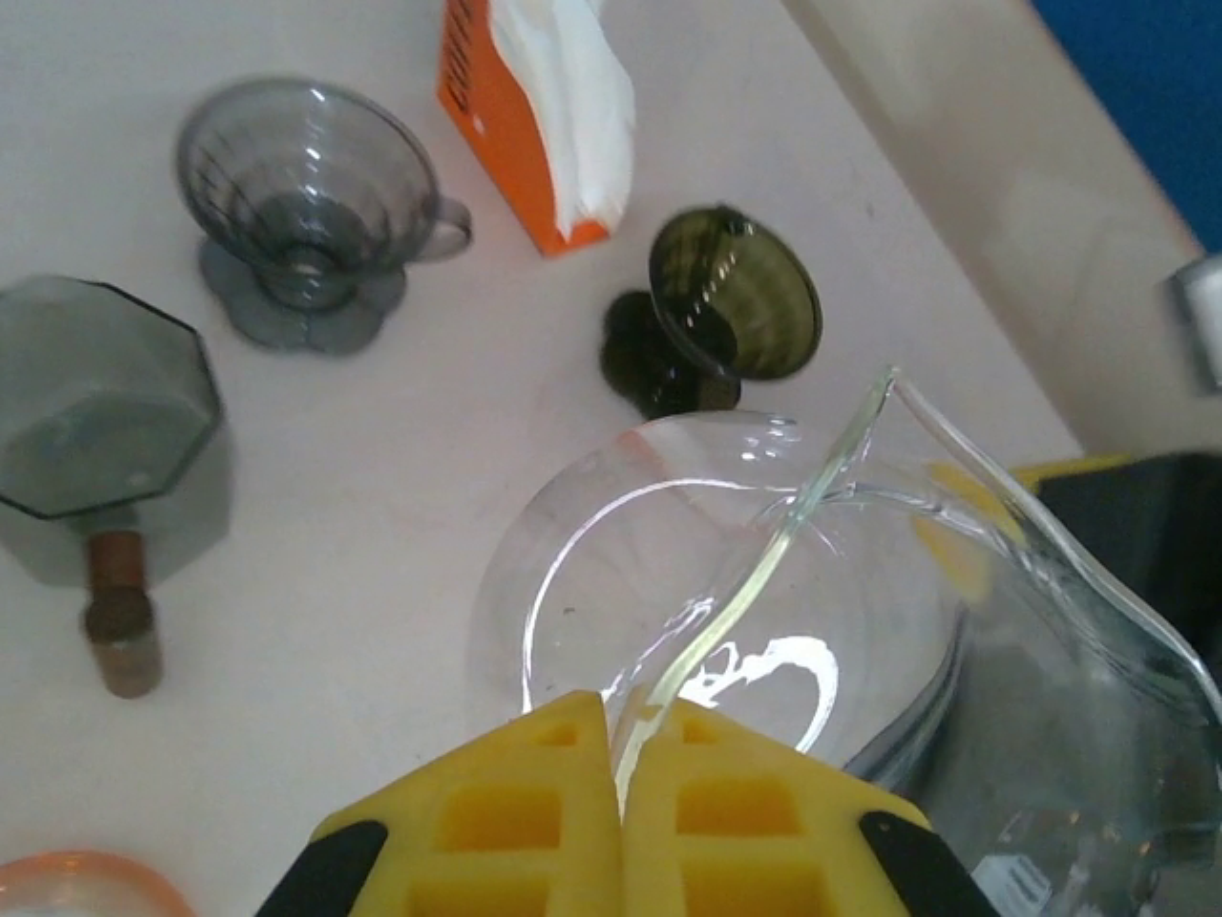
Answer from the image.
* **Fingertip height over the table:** 26.8 centimetres.
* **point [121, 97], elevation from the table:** 0.0 centimetres.
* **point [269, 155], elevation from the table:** 6.0 centimetres.
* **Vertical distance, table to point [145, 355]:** 10.0 centimetres.
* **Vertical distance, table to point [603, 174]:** 5.3 centimetres.
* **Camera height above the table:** 35.9 centimetres.
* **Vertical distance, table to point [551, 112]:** 8.3 centimetres.
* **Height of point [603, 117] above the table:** 8.0 centimetres.
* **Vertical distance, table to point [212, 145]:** 7.5 centimetres.
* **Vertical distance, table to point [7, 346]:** 9.3 centimetres.
